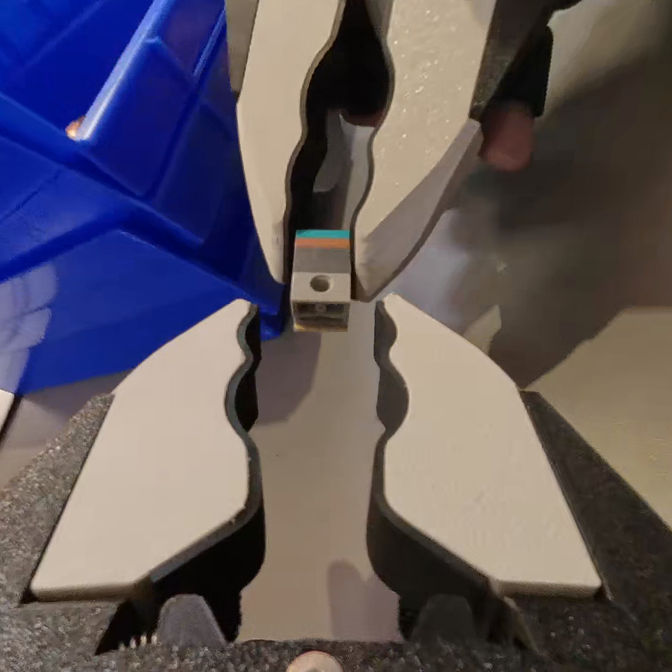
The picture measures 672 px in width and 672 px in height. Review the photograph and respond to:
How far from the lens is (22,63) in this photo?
1.157 feet

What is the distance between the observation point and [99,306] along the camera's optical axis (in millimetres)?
239

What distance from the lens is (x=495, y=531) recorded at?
0.069 meters

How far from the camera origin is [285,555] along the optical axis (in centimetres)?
19.5

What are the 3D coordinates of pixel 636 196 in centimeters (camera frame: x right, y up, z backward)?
(11.2, 5.3, -19.5)

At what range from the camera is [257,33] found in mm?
148

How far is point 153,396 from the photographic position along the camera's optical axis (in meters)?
0.091

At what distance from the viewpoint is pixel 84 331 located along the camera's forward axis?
10.55 inches

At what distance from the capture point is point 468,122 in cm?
12.8

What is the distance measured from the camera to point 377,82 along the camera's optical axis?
0.178 m

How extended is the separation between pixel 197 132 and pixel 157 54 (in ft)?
0.100

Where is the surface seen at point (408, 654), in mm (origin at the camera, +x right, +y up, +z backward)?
(7, -33, -52)

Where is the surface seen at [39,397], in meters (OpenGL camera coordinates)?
(-0.225, -0.046, -0.370)
